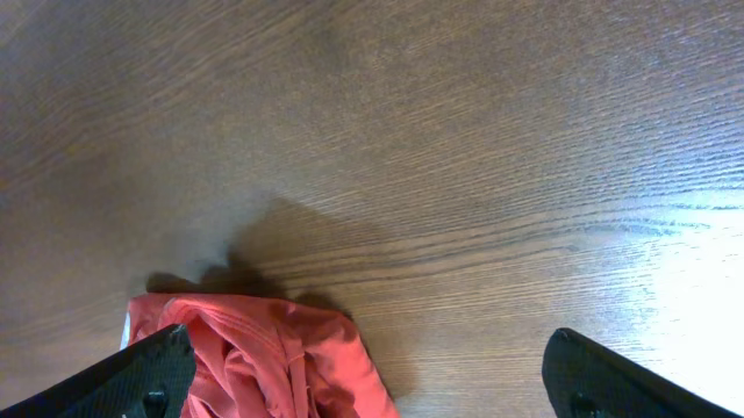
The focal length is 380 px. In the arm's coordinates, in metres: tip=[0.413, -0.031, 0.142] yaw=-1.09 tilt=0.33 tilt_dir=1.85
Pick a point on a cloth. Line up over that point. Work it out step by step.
Cloth: at (285, 366)
Where the gripper would land: (450, 181)
Error right in the picture ≈ -0.090 m
Error up in the picture ≈ -0.119 m
Picture right, in the arm's axes = (cos(yaw), sin(yaw)) = (cos(-1.09), sin(-1.09)) = (0.462, -0.887)
Picture up, in the arm's axes = (-sin(yaw), cos(yaw)) = (0.887, 0.462)
Move = error right · picture right + error up · picture up = -0.090 · (0.462, -0.887) + (-0.119) · (0.887, 0.462) = (-0.147, 0.025) m
Goal = tip + move = (0.413, -0.031) + (-0.147, 0.025) = (0.266, -0.006) m
Distance to move = √((-0.147)² + 0.025²) = 0.149 m
Already lined up (within 0.02 m)? 0.149 ≥ 0.02, so no
